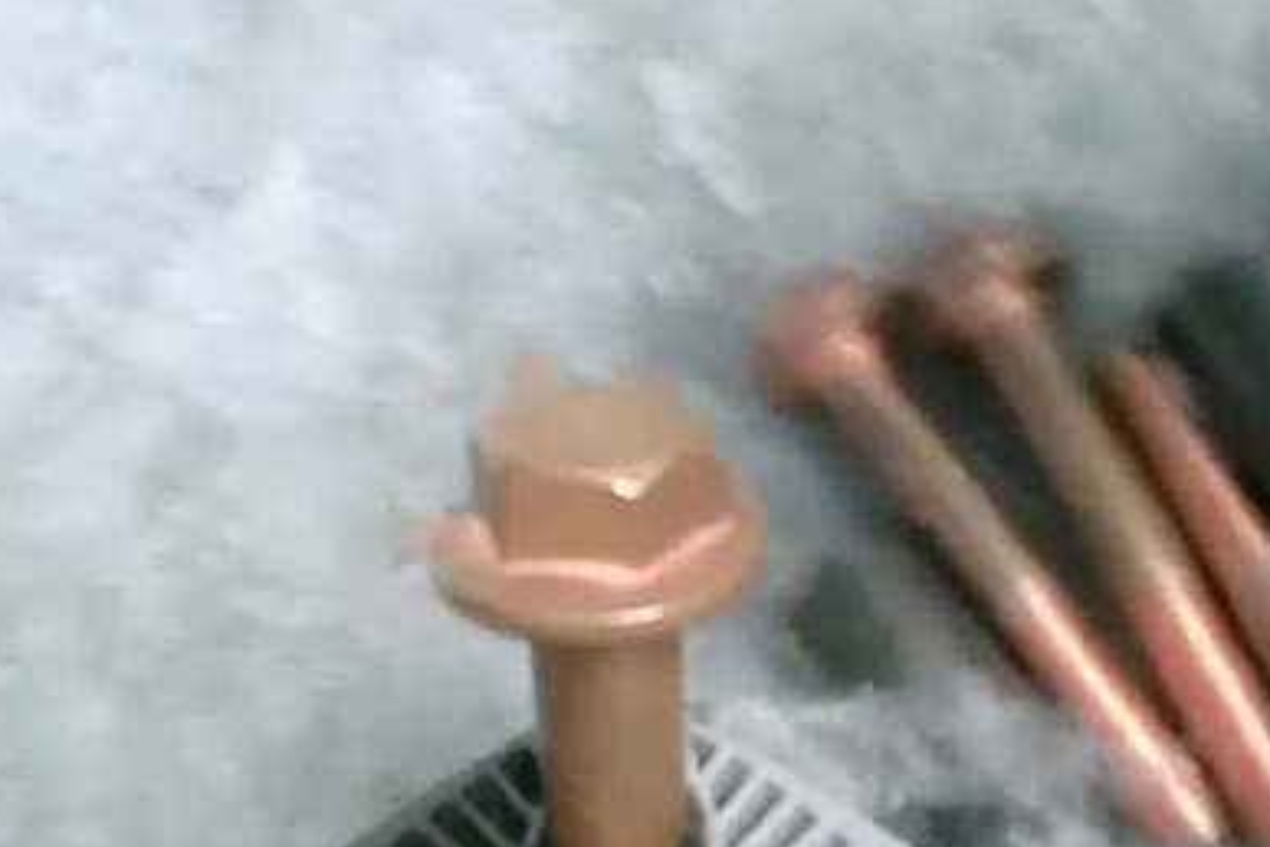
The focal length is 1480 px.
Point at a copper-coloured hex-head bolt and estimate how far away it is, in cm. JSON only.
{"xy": [818, 346], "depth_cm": 16.7}
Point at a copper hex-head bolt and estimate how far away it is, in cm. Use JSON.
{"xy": [608, 530], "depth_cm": 9.6}
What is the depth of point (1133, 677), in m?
0.149
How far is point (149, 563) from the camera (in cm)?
21.3
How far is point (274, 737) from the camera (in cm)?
19.6
